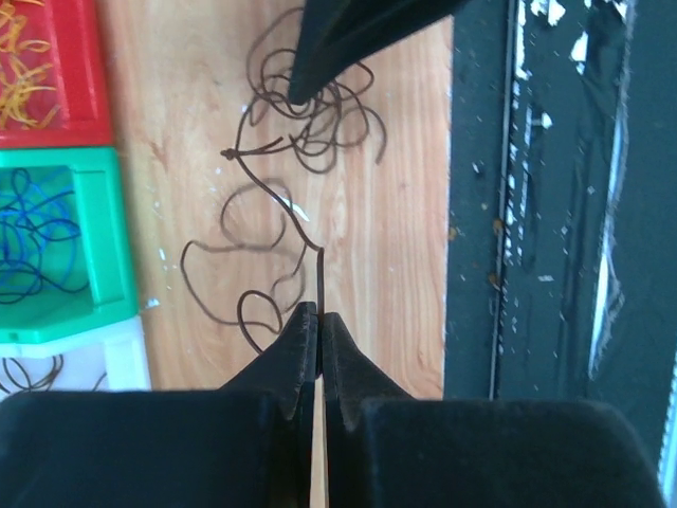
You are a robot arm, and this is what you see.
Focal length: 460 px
How much distance separates the camera from pixel [626, 257]?
A) 16.5 cm
B) 57.2 cm
C) 30.7 cm
D) 106.3 cm
-> C)
Pixel [108, 155] and pixel [203, 381]: which is further from the camera?
A) pixel [108, 155]
B) pixel [203, 381]
-> B)
Would pixel [427, 312] be more than 26 cm from the camera in this shot?
A) Yes
B) No
-> A)
i need the depth for pixel [588, 159]
A) 54.1 cm
B) 29.8 cm
C) 98.1 cm
D) 178.1 cm
-> B)
